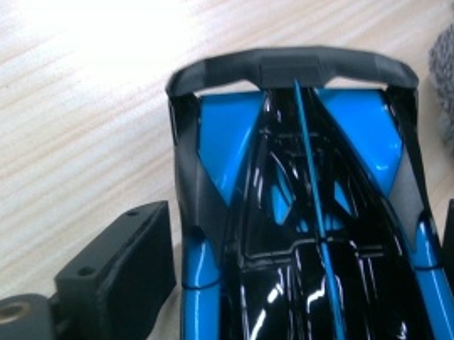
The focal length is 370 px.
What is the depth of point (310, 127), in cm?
8.5
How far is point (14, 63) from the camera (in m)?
0.141
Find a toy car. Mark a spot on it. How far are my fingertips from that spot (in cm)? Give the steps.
Where the fingertips would meet: at (302, 223), depth: about 11.4 cm
Toy car: at (322, 320), depth: about 6.7 cm
Ahead = object depth - fingertip depth = 6.7 - 11.4 = -4.7 cm
Right of the fingertips: about 0.0 cm
Down from the fingertips: about 1.5 cm
Distance = sqrt(ahead^2 + right^2 + down^2) = sqrt((-4.7)^2 + 0.0^2 + 1.5^2) = 4.9 cm
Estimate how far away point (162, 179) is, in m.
0.122
